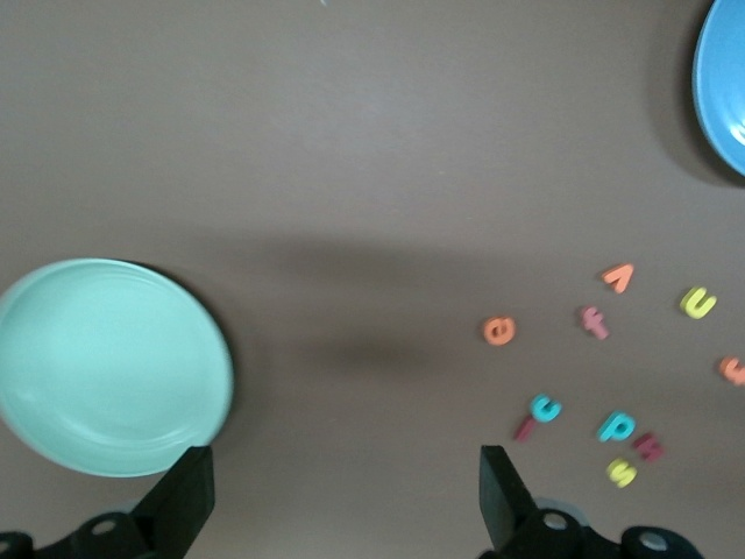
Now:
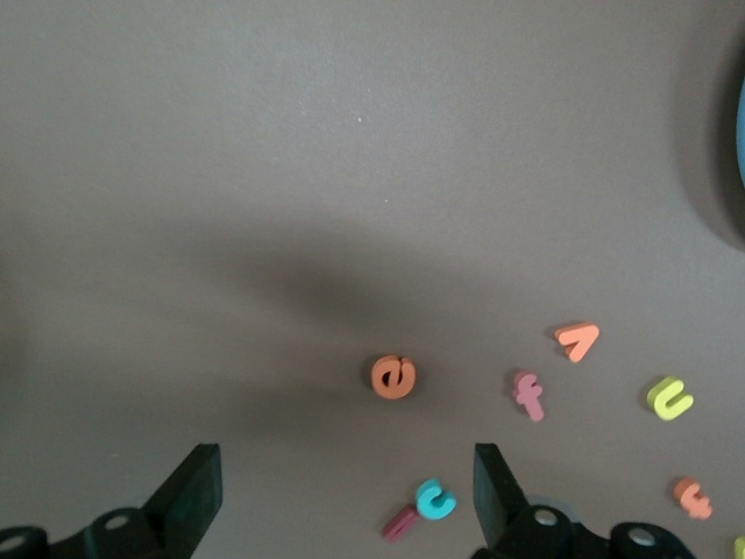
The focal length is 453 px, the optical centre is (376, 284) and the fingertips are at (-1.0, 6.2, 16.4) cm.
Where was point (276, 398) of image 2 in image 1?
[424, 360]
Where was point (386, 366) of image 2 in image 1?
[493, 324]
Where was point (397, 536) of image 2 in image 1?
[524, 437]
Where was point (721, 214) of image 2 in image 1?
[701, 165]
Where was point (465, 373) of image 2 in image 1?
[546, 316]
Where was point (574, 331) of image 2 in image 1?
[615, 271]
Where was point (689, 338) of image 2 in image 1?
[701, 256]
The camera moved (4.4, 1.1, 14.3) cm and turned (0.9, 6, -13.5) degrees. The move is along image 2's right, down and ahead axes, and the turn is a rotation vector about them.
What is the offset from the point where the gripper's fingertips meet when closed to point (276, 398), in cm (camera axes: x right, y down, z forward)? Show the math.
Same point in image 1: (424, 360)
Lens distortion: small
Without the rotation = (424, 360) rotated by (-0.9, -6, 13.5) degrees = (357, 371)
Shift in x = 357 − 276 = 81 px
Pixels from centre = 357 − 376 = -19 px
Depth = (focal length × move right − pixels from centre × move ahead) ÷ shift = (453 × 4.4 − (-19) × 14.3) ÷ 81 = (1993.2 − (-271.7)) ÷ 81 = 2264.9 ÷ 81 = 28.0 cm
Right of the camera = (x − centre x) × depth ÷ focal length = (276 − 376) × 28.0 ÷ 453 = -6.2 cm
Down from the camera = (y − centre y) × depth ÷ focal length = (398 − 284) × 28.0 ÷ 453 = 7.0 cm
From the fingertips = (right, down, depth) − fingertips = (-6.2, 7.0, 28.0) − (-1.0, 6.2, 16.4) = (-5.2, 0.8, 11.6) cm
Is that point where the fingertips would close? no
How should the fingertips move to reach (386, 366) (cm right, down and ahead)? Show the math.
Same point in image 1: (493, 324)
Lens distortion: small
Without the rotation = (493, 324) rotated by (-0.9, -6, 13.5) degrees = (431, 351)
Shift in x = 431 − 386 = 45 px
Pixels from centre = 431 − 376 = 55 px
Depth = (focal length × move right − pixels from centre × move ahead) ÷ shift = (453 × 4.4 − 55 × 14.3) ÷ 45 = (1993.2 − 786.5) ÷ 45 = 1206.7 ÷ 45 = 26.8 cm
Right of the camera = (x − centre x) × depth ÷ focal length = (386 − 376) × 26.8 ÷ 453 = 0.6 cm
Down from the camera = (y − centre y) × depth ÷ focal length = (366 − 284) × 26.8 ÷ 453 = 4.9 cm
From the fingertips = (right, down, depth) − fingertips = (0.6, 4.9, 26.8) − (-1.0, 6.2, 16.4) = (1.6, -1.3, 10.4) cm
Is that point where the fingertips would close? no
